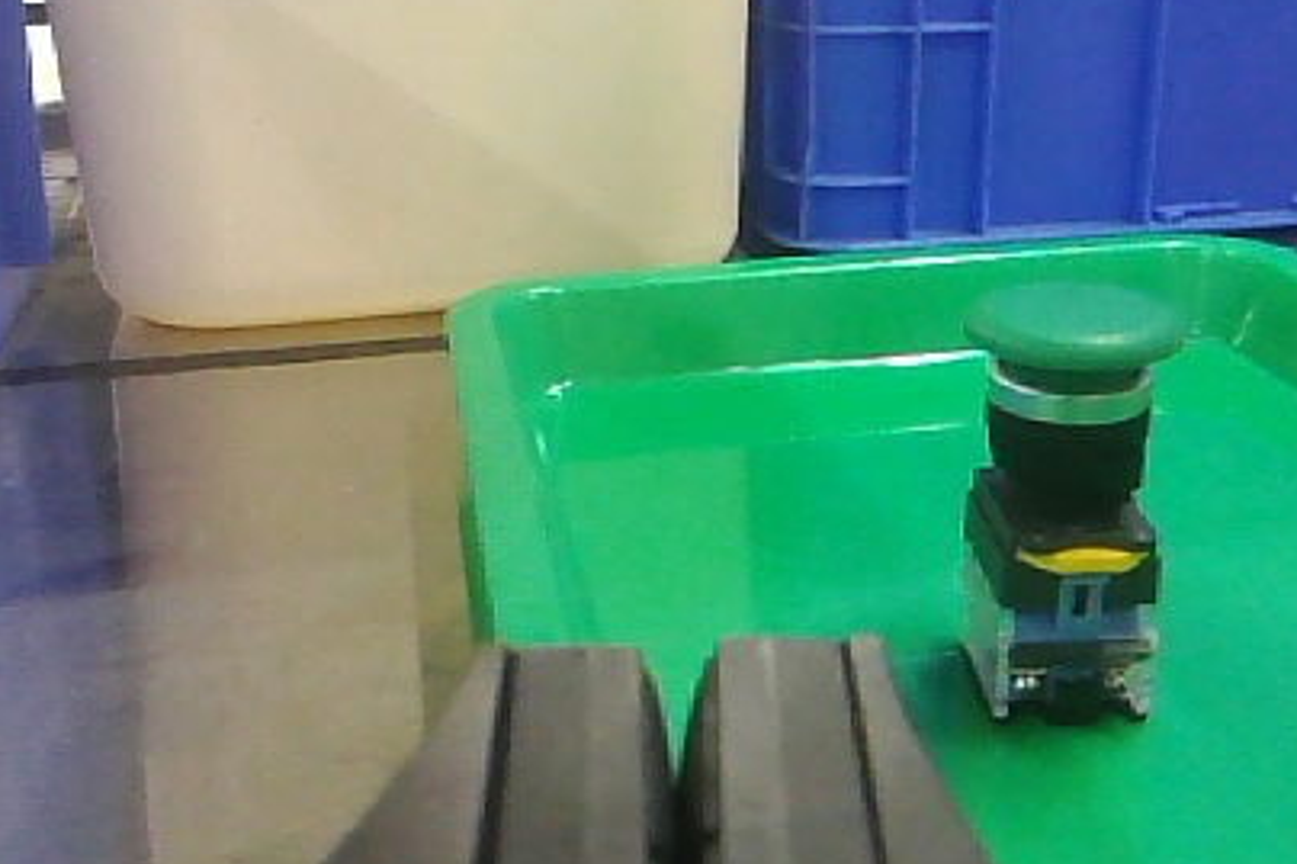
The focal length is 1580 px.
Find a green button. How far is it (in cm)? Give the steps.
Location: (1044, 329)
Edge pixels: (967, 334), (1186, 334)
Apparent size = 1186 - 967 = 219 px
True size ≈ 3.7 cm
Distance from the camera = focal length · true size / apparent size = 1580 · 3.7 / 219 = 26.7 cm
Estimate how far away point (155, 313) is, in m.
0.521
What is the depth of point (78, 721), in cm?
30.6
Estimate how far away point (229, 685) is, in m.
0.317
